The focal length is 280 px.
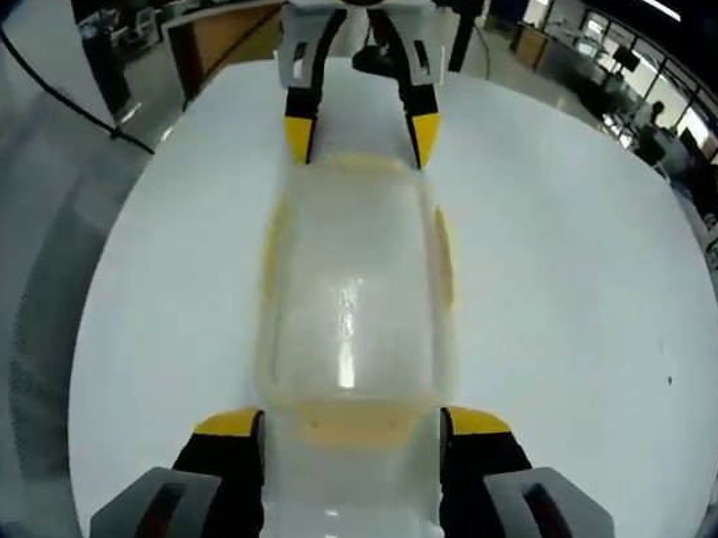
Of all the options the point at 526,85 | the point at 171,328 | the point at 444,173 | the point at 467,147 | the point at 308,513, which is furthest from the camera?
the point at 526,85

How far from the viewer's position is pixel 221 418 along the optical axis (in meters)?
0.087

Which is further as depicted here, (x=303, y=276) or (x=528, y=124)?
(x=528, y=124)

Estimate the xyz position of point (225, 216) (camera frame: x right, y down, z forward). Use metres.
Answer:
(-0.098, -0.039, 0.187)

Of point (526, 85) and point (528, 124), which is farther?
point (526, 85)

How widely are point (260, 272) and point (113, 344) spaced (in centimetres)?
12.4

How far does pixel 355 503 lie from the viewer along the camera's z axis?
0.110 m

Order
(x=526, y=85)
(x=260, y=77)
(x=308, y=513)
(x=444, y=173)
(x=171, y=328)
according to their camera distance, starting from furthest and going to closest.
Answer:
(x=526, y=85) → (x=260, y=77) → (x=444, y=173) → (x=171, y=328) → (x=308, y=513)

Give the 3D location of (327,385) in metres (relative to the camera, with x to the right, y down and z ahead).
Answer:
(-0.017, 0.063, 0.140)

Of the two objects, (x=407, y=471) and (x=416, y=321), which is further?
(x=416, y=321)

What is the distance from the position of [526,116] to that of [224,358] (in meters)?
0.479

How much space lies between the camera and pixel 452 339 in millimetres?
159

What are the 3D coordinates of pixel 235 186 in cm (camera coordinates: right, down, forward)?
(-9.9, -6.7, 20.2)

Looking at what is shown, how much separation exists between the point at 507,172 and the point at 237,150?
0.263 metres

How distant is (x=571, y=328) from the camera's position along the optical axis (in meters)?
0.169

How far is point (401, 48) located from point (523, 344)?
21.3 centimetres

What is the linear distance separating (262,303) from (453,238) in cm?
13.8

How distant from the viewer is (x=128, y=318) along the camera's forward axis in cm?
14.3

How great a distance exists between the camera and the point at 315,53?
14.2 centimetres

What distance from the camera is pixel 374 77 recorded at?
317 millimetres

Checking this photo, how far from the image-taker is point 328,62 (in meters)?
0.336

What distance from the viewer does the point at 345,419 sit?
0.132m

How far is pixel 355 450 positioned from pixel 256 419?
0.212 feet
